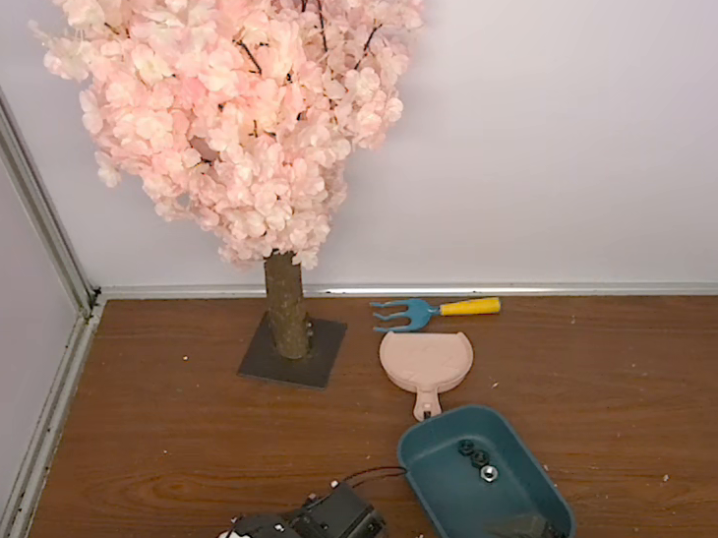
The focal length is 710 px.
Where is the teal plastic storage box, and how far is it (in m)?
(461, 466), 1.013 m
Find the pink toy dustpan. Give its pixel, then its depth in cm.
(429, 365), 112.8 cm
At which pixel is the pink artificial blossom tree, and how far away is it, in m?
(230, 38), 0.655 m
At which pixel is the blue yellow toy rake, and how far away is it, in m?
(418, 313), 1.204 m
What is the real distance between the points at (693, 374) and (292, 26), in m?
0.812
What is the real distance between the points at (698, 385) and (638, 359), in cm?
9.6
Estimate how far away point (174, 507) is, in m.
0.986
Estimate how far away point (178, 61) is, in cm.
67.5
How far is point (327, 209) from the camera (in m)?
0.903
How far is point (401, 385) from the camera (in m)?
1.104
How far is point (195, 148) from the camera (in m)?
0.776
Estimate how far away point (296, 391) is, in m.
1.115
